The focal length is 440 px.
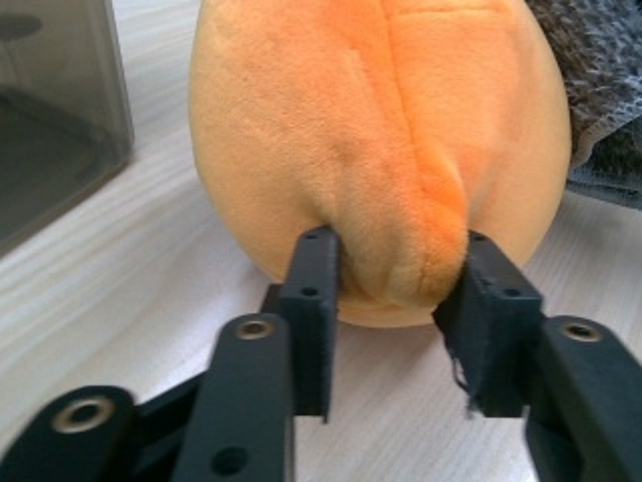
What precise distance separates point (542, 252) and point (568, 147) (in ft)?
0.310

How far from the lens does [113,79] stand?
18.7 cm

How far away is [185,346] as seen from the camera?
15.4 cm

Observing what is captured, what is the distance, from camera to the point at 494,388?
7.6 centimetres

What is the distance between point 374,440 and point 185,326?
0.251ft

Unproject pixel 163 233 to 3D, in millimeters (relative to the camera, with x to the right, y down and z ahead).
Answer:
(-66, -3, 188)

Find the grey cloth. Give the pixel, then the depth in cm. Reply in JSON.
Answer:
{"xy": [630, 99], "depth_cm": 12.7}

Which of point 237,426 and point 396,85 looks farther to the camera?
point 396,85

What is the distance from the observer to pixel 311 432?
138 millimetres

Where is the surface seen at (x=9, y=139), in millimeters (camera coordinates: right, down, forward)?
(-109, -35, 158)

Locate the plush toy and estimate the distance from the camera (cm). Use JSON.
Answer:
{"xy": [380, 151], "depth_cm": 8.6}

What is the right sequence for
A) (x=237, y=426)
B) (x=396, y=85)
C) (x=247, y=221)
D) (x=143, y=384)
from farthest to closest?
(x=143, y=384), (x=247, y=221), (x=396, y=85), (x=237, y=426)

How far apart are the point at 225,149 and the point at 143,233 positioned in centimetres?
10.1

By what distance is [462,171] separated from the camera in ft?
0.291

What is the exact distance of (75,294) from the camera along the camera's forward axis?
6.55 inches

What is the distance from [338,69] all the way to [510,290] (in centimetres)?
5.4

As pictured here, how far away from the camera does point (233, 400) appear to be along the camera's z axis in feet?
0.182

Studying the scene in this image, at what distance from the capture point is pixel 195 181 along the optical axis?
0.211 metres

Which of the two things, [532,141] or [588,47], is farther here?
[588,47]
